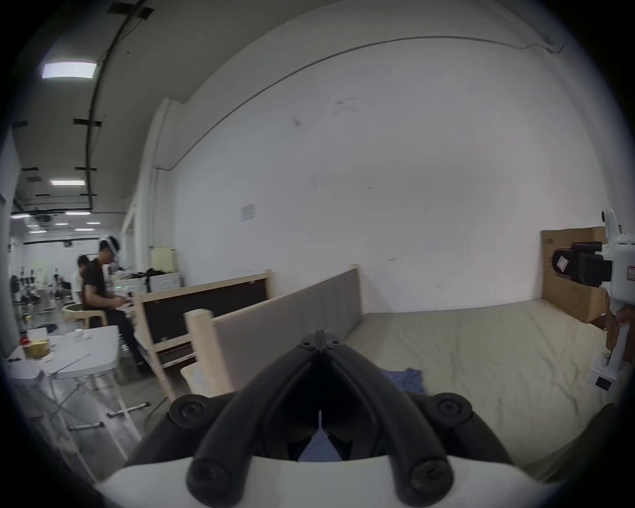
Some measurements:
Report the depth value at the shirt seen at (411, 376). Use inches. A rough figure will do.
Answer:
21 inches.
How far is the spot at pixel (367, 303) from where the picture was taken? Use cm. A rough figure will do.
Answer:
138 centimeters.
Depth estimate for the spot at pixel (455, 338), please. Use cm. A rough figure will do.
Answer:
70 centimeters.
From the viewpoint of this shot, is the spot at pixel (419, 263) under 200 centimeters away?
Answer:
Yep.
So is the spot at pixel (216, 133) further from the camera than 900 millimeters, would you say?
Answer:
Yep.
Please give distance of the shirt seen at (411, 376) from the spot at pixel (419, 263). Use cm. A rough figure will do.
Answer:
85 centimeters.
